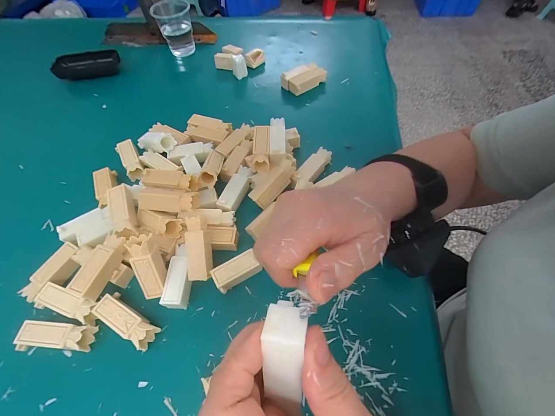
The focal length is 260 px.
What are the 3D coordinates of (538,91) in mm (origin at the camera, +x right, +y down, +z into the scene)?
(1402, -628, 1409)

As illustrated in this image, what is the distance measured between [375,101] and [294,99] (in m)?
0.139

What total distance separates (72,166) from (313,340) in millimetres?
412

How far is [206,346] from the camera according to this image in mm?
237

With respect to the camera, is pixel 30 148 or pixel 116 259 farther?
pixel 30 148

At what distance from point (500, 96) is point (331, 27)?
1422 mm

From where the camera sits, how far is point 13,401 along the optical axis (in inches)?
8.69

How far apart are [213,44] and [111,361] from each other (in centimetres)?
54.5

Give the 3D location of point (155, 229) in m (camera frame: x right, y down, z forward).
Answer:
(-0.127, 0.022, 0.270)

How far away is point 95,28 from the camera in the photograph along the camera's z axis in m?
0.548

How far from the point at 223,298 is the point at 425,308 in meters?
0.192

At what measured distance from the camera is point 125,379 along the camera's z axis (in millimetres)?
226

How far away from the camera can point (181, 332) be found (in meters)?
0.244

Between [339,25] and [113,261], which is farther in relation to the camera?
[339,25]

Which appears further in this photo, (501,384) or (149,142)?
(149,142)

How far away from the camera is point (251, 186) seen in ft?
1.067

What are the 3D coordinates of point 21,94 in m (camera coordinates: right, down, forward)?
(-0.443, -0.197, 0.444)

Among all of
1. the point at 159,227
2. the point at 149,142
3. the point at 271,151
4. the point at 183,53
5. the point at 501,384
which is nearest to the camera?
the point at 501,384

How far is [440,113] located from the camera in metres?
1.387

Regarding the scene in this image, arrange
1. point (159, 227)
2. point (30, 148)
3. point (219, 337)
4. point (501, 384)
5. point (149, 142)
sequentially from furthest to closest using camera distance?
point (30, 148) → point (149, 142) → point (159, 227) → point (219, 337) → point (501, 384)

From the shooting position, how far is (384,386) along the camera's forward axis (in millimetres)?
213

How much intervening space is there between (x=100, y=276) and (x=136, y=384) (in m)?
0.100

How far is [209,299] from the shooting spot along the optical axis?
258 millimetres
